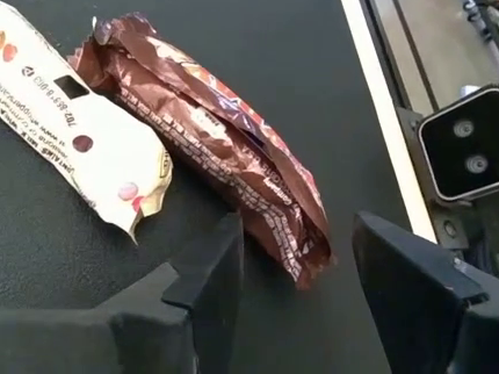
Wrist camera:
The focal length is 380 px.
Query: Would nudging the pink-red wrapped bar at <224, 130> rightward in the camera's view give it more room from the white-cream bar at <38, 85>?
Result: yes
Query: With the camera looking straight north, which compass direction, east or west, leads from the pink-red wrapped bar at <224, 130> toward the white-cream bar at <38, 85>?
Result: west
